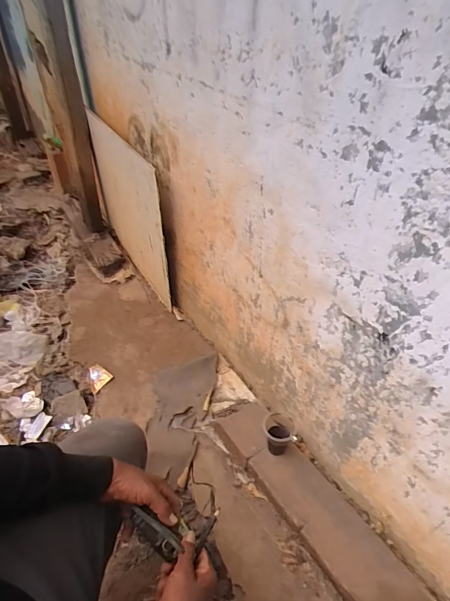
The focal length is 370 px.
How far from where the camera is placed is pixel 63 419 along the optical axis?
1.05 metres

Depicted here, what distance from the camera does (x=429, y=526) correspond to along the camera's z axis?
1.953 ft

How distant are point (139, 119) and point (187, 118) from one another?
0.34 m

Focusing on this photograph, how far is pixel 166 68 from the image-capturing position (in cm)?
84.8

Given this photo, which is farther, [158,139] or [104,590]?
[158,139]

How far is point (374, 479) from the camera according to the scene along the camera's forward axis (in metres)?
0.68

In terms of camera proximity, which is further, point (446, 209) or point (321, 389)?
point (321, 389)

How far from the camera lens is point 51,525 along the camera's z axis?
483 mm

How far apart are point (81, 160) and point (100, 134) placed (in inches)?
13.44

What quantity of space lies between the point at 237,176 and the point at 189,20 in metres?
0.28

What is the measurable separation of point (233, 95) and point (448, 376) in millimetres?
576

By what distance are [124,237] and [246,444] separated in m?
1.02

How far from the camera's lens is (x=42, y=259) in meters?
1.74

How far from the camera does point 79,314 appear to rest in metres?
1.35

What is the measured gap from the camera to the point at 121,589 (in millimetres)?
723

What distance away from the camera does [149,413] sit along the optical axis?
98.8 centimetres

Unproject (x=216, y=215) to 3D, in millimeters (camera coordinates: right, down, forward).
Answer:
(-19, -198, 873)

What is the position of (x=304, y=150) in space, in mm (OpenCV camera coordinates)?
(120, -224, 559)

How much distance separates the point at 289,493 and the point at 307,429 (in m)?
0.14

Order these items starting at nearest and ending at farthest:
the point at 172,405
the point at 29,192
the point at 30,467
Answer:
the point at 30,467
the point at 172,405
the point at 29,192

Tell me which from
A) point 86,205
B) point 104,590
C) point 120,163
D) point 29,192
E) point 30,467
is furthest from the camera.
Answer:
point 29,192

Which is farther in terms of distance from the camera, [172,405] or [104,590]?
[172,405]

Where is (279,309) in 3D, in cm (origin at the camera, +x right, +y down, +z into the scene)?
(11.6, 2.0, 76.6)
